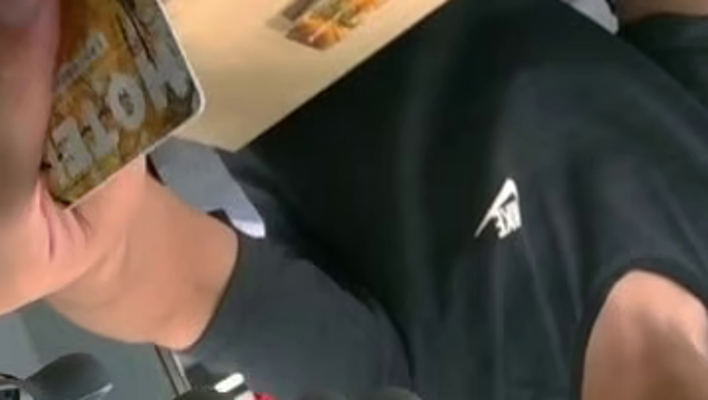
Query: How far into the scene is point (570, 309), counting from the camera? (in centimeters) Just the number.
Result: 60.2
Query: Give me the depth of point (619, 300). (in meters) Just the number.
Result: 0.608
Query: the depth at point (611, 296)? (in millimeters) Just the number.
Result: 608
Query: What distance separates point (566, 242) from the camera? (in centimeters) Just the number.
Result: 61.0
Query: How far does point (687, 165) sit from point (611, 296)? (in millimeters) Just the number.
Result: 117
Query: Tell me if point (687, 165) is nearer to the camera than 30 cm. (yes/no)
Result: No.
